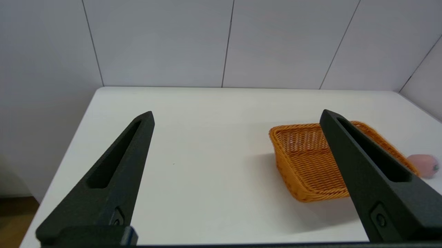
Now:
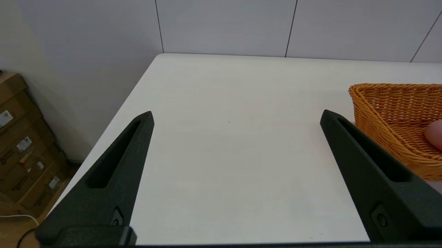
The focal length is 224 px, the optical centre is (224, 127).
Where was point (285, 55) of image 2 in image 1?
[221, 86]
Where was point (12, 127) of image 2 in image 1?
out of view
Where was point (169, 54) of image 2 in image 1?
[110, 88]
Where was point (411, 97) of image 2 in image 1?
[313, 133]
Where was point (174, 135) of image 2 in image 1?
hidden
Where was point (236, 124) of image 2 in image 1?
[179, 165]
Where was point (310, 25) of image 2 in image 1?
[241, 61]
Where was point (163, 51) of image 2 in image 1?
[103, 84]
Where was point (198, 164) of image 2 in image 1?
[147, 211]
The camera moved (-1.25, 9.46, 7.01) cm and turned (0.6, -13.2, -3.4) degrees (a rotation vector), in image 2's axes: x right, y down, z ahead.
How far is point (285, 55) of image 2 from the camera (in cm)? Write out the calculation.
In image 1: (221, 86)
Lens distortion: small
With the camera's turn undone = (221, 86) rotated by (-0.6, 13.2, 3.4) degrees = (276, 89)
Shift in y = 89 - 55 = 34 px
Pixels from centre = 89 - 127 = -38 px
Depth = (focal length * move down - pixels from centre * move ahead) / shift = (224 * 9.46 - (-38) * 7.01) / 34 = (2119.04 - (-266.38)) / 34 = 2385.42 / 34 = 70.2 cm
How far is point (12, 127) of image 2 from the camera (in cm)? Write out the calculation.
In image 1: out of view, so can't triangulate
Depth: about 85.6 cm
